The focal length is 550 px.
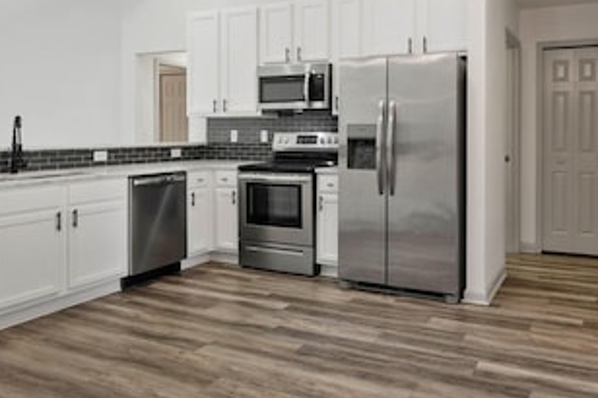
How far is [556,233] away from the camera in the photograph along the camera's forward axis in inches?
210

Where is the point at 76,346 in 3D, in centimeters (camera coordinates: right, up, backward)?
(-125, -82, -337)

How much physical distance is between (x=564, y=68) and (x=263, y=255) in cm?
343

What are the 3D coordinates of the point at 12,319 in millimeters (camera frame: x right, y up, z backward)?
(-1791, -735, -3768)

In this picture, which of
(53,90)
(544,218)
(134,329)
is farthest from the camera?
(53,90)

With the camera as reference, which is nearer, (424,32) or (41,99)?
(424,32)

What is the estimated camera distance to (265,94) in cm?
500

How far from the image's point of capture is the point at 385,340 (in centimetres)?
330

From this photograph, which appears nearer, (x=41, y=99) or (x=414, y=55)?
(x=414, y=55)

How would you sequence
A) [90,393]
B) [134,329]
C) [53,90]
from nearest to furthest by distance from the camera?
[90,393]
[134,329]
[53,90]

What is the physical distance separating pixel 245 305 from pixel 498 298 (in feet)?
6.04

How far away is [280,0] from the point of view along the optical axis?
5157 millimetres

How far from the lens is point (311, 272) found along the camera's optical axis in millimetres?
4695

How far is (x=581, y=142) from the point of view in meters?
5.13

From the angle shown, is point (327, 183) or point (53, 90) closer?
point (327, 183)

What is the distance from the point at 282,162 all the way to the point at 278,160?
3.1 inches

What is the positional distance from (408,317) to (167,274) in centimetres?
221

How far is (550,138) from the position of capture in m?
5.28

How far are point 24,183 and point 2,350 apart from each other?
1.00 metres

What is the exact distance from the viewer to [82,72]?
22.8 ft

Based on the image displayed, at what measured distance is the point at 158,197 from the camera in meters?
4.64

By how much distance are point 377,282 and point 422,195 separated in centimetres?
77

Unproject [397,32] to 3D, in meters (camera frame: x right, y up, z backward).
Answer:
(0.80, 1.36, -4.26)
